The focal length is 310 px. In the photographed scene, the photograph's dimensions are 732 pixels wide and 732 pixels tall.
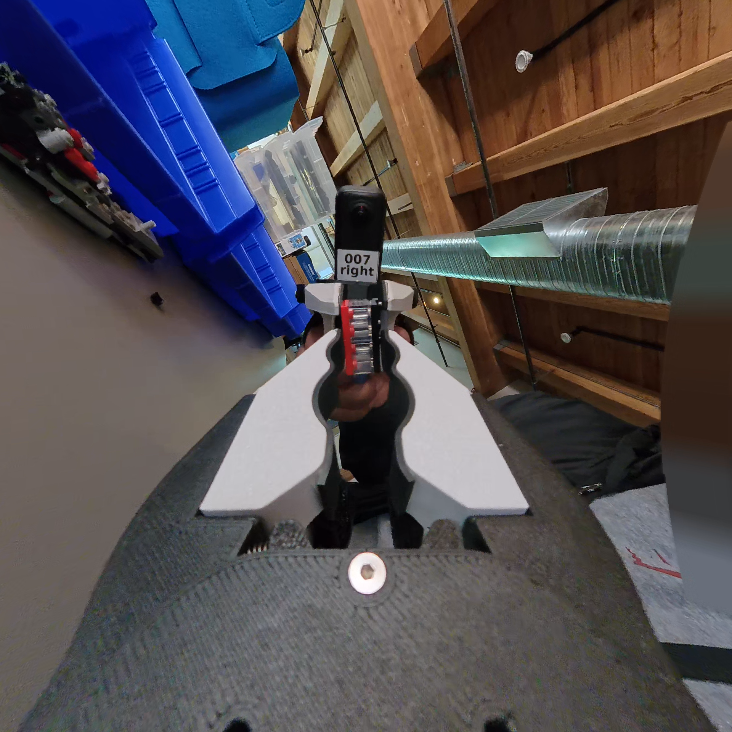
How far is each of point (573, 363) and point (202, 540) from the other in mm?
4461

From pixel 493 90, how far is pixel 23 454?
401.7cm

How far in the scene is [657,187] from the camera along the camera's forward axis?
214.0 cm

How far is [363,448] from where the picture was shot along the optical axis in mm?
393

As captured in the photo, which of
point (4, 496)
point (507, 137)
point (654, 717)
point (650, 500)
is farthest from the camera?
point (507, 137)

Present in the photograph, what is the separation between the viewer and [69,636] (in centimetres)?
7.9

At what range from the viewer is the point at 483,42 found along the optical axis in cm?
272.7

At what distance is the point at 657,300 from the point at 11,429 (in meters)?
2.19

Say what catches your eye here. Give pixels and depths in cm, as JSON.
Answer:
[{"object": "grey table", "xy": [79, 396], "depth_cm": 11.9}, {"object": "small lego sub-assembly", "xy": [354, 341], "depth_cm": 14.0}, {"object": "partly built lego model", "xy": [59, 158], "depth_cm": 15.8}]

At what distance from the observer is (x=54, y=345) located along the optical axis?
12.1cm

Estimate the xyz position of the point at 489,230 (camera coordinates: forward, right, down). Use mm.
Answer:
(2278, 918, -1008)

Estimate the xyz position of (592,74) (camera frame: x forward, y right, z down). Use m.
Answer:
(2.149, 1.586, -2.040)

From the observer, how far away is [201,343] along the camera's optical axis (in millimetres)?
270

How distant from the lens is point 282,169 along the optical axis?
1.53 m

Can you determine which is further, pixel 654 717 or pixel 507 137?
pixel 507 137

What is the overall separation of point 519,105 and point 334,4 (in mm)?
3097

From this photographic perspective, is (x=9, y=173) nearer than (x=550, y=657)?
No

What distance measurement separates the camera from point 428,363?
4.30 inches
